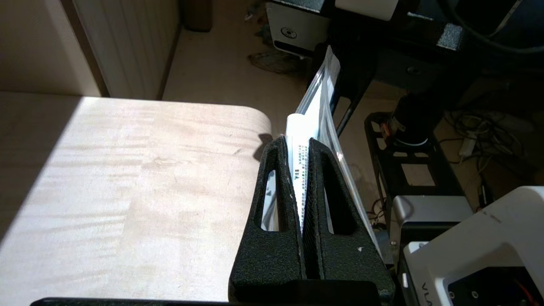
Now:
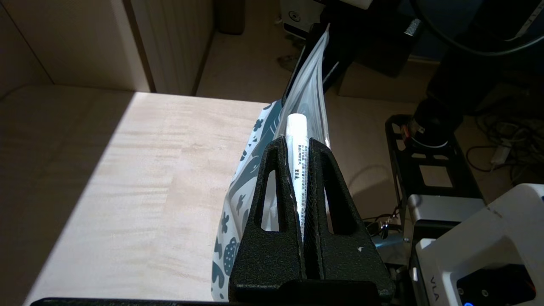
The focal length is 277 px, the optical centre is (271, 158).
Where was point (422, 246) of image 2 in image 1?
[411, 250]
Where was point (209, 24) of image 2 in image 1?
[174, 20]
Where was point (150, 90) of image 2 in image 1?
[101, 94]
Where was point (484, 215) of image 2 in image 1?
[480, 220]
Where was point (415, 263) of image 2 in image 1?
[403, 268]
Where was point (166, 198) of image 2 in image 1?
[123, 228]
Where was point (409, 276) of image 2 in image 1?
[398, 282]
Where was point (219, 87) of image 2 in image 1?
[188, 87]
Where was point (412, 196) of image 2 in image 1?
[397, 197]
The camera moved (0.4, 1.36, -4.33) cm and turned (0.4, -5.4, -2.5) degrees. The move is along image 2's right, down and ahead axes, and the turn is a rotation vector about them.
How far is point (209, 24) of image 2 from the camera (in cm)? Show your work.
Same point in image 1: (174, 20)
Lens distortion: small
With the camera's turn undone = (174, 20) rotated by (-0.4, 5.4, 2.5) degrees = (209, 23)
Shift in y = 23 - 24 = -1 px, too small to triangulate
Estimated depth ~ 172.2 cm
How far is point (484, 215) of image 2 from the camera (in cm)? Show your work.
Same point in image 1: (480, 220)
Lens distortion: small
With the camera's turn undone = (480, 220) rotated by (-0.4, 5.4, 2.5) degrees = (521, 238)
Shift in x = 521 - 484 = 37 px
Pixels from centre = 521 - 271 = 250 px
Depth = (focal length * move right - pixels from centre * move ahead) / shift = (277 * 0.4 - 250 * (-4.33)) / 37 = (110.8 - (-1082.5)) / 37 = 1193.3 / 37 = 32.3 cm
